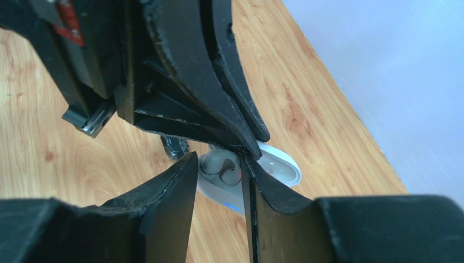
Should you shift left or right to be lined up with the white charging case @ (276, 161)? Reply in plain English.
Easy: right.
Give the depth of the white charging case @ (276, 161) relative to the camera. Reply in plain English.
It's roughly 146 millimetres from the lens.
